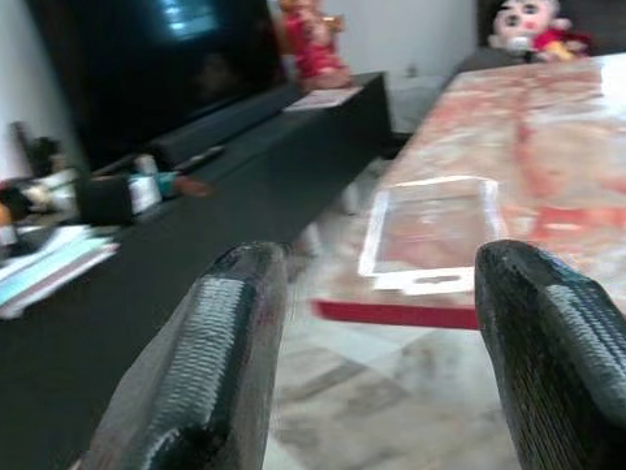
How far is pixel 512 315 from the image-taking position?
78 millimetres

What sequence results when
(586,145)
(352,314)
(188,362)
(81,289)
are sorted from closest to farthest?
(188,362), (352,314), (586,145), (81,289)

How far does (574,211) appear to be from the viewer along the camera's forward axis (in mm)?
438

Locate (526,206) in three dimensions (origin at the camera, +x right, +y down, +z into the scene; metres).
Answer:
(0.192, -0.026, 0.463)

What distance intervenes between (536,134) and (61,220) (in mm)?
949

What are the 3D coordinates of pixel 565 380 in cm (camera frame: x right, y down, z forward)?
(2.9, 1.7, 6.0)

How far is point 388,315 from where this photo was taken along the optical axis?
37.5cm

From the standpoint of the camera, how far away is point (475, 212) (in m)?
0.460

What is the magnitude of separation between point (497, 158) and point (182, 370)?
1.904ft

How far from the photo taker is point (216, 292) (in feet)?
0.236

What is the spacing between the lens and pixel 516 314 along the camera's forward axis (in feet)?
0.252

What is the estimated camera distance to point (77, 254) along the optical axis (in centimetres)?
92.6

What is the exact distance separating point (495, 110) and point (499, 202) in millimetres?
348

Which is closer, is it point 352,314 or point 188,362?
point 188,362

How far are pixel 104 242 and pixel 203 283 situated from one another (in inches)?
37.66

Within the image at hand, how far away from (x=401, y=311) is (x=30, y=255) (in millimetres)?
757

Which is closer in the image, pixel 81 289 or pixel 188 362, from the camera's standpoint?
pixel 188 362

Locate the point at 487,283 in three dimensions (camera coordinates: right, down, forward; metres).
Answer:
(0.031, 0.008, 0.092)

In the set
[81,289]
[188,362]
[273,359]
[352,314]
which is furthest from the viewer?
[81,289]

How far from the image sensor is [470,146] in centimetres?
64.3

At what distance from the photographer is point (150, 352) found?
6.6 centimetres

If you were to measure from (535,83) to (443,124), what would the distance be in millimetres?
242
